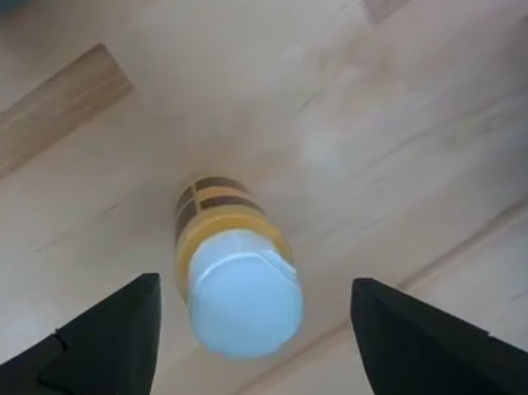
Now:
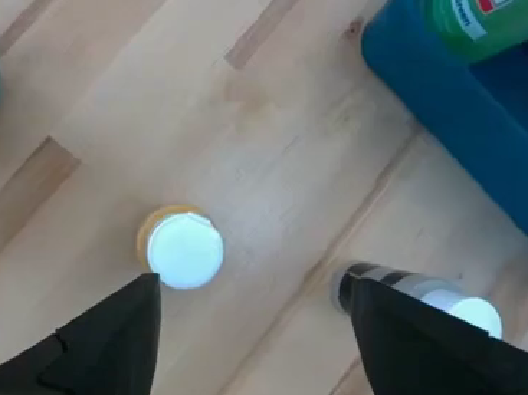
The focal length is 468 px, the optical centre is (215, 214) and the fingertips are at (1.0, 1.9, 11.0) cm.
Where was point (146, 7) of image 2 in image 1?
out of view
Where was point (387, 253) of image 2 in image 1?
[471, 307]
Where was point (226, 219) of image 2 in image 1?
[294, 212]
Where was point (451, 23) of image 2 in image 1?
out of view
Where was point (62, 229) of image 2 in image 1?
[91, 167]
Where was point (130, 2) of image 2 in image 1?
out of view
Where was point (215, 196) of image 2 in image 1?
[290, 180]
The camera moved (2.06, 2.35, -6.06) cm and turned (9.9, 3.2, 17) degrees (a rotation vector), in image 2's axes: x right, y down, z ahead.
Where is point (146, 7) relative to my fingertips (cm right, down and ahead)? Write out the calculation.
In image 1: out of view, so can't triangulate
Depth ≈ 26.0 cm
Right of the camera = (x - centre x) * depth / focal length = (146 - 215) * 26.0 / 468 = -3.8 cm
Down from the camera = (y - centre y) * depth / focal length = (7 - 214) * 26.0 / 468 = -11.5 cm
From the fingertips = (right, down, depth) - fingertips = (-3.8, -11.5, 26.0) - (1.0, 1.9, 11.0) = (-4.8, -13.4, 15.0) cm
Is that point where the fingertips would close? no
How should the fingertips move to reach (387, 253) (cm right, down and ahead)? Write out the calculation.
In image 1: (471, 307)
Lens distortion: small
Corrected for the turn = (471, 307) rotated by (-9.9, -3.2, -17) degrees = (474, 312)
Shift in x = 474 - 387 = 87 px
Pixels from centre = 474 - 215 = 259 px
Depth = (focal length * move right - pixels from centre * move ahead) / shift = (468 * 2.06 - 259 * (-6.06)) / 87 = (964.08 - (-1569.54)) / 87 = 2533.62 / 87 = 29.1 cm
Right of the camera = (x - centre x) * depth / focal length = (387 - 215) * 29.1 / 468 = 10.7 cm
Down from the camera = (y - centre y) * depth / focal length = (253 - 214) * 29.1 / 468 = 2.4 cm
From the fingertips = (right, down, depth) - fingertips = (10.7, 2.4, 29.1) - (1.0, 1.9, 11.0) = (9.7, 0.5, 18.1) cm
Is that point where the fingertips would close? no
